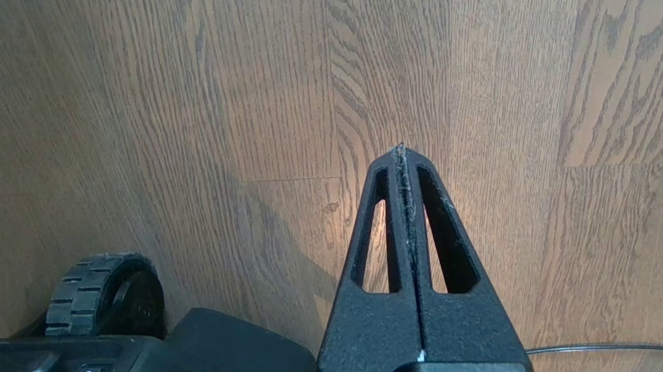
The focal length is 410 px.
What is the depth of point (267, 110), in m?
0.449
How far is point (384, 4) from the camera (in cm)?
40.1
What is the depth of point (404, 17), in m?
0.405
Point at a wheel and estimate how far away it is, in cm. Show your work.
Pixel: (108, 293)
Opposite edges: (53, 294), (163, 295)
Span in the image = sqrt((163 - 53)^2 + (295 - 294)^2) = 110 px
Real span ≈ 12.1 cm
Distance from the camera = focal length * real span / span in the image = 410 * 12.1 / 110 = 45.1 cm
